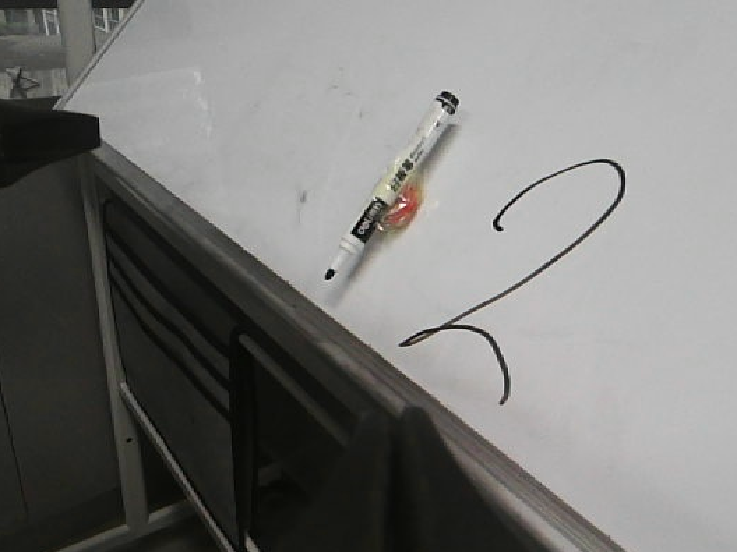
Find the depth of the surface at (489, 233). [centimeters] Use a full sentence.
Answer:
Measured from the camera, the surface at (489, 233) is 38.0 centimeters away.
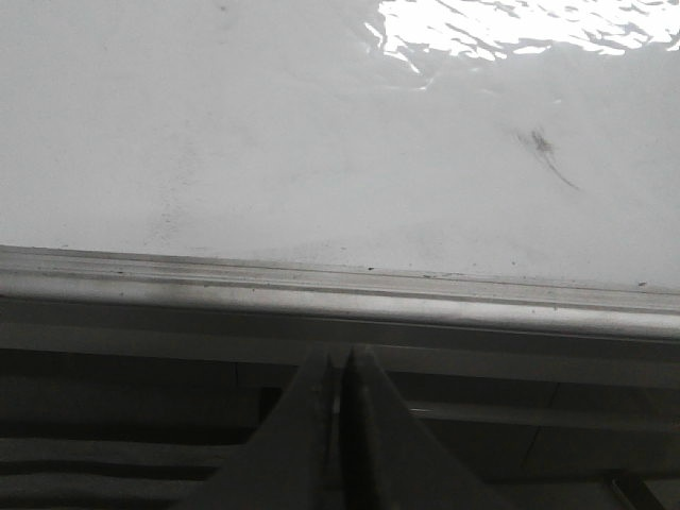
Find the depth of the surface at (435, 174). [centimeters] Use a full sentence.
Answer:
Measured from the camera, the surface at (435, 174) is 21.0 centimeters away.
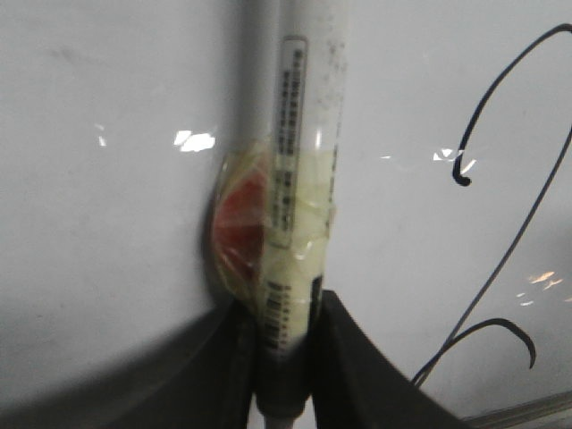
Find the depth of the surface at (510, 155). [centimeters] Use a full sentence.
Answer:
Measured from the camera, the surface at (510, 155) is 13.7 centimeters away.
